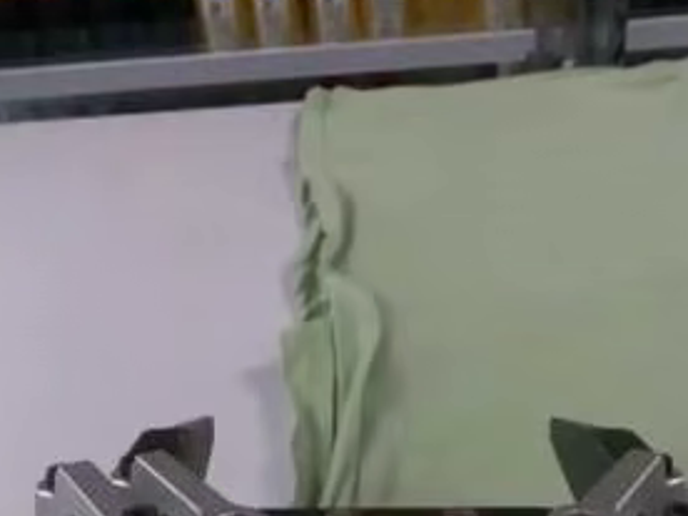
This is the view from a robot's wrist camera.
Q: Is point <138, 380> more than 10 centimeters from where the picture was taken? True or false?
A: True.
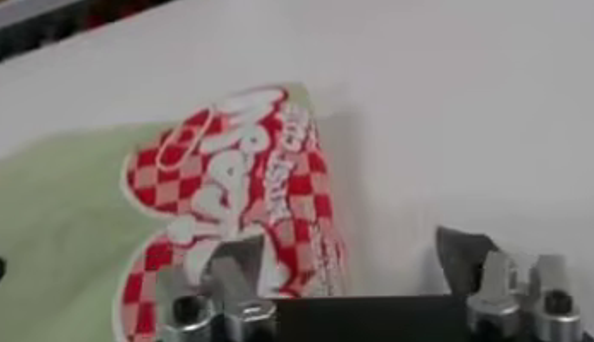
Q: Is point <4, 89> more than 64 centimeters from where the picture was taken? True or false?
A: False.
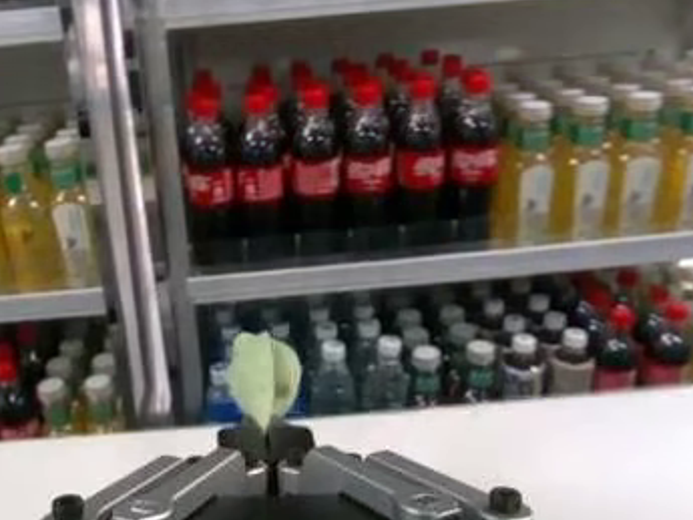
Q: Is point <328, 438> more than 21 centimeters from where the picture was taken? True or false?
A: True.
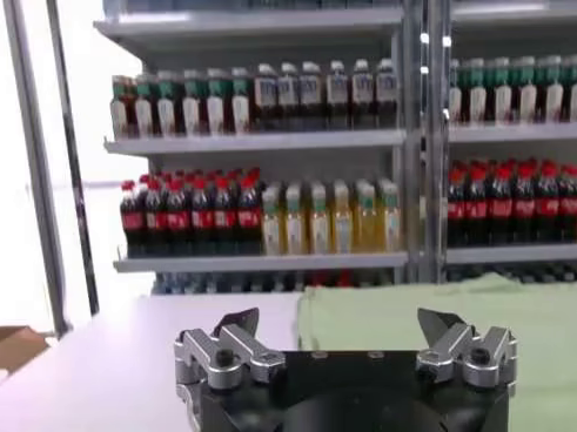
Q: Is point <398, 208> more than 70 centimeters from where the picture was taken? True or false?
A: True.
